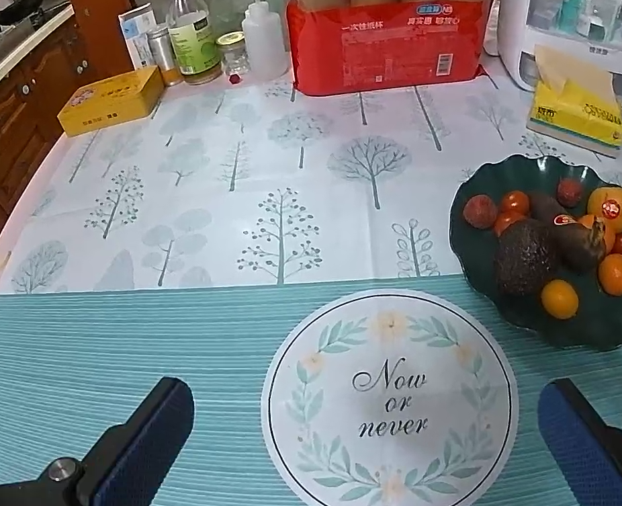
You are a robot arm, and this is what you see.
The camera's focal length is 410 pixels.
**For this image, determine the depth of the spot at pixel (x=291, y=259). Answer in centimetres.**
~39.3cm

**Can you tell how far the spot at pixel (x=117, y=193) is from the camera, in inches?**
~19.6in

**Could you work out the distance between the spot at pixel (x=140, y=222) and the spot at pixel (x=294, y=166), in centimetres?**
~19.2cm

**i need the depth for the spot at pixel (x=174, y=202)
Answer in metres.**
~0.466m

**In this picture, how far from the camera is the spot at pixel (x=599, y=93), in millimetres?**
~421mm

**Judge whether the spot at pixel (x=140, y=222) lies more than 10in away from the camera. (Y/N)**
Y

